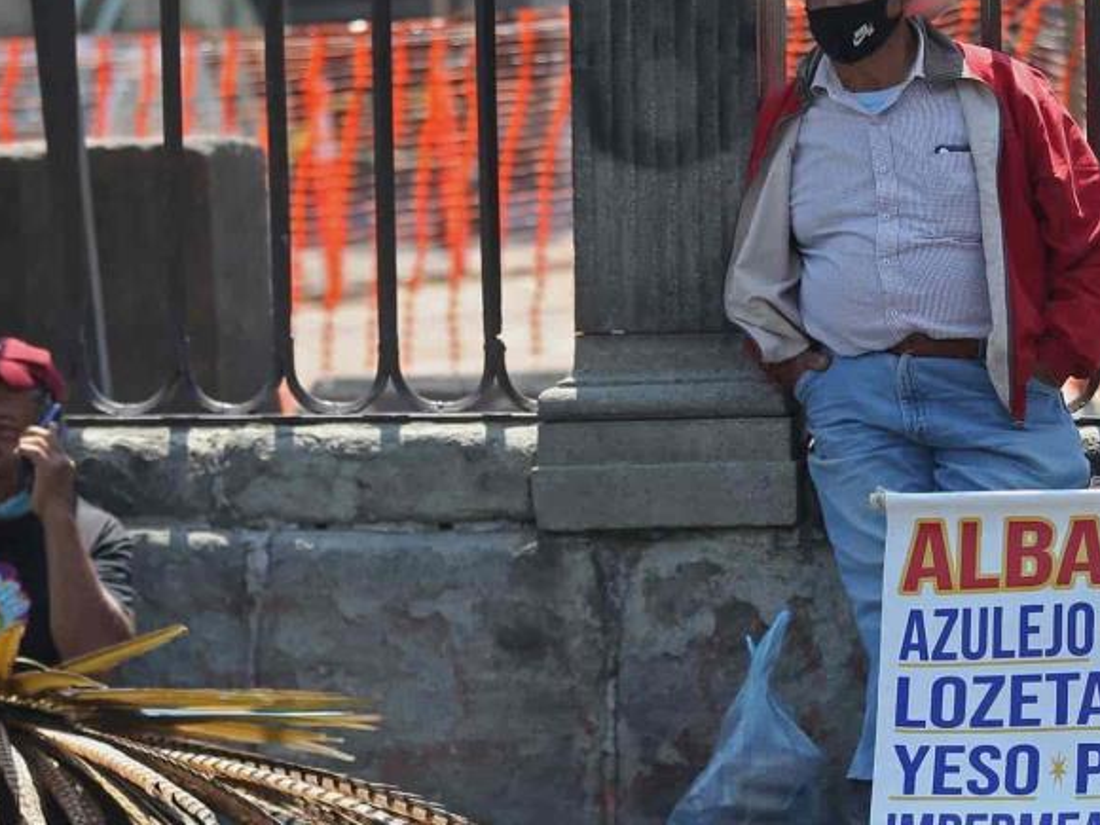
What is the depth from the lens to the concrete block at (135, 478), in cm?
1185.2
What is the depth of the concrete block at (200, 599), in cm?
1172.7
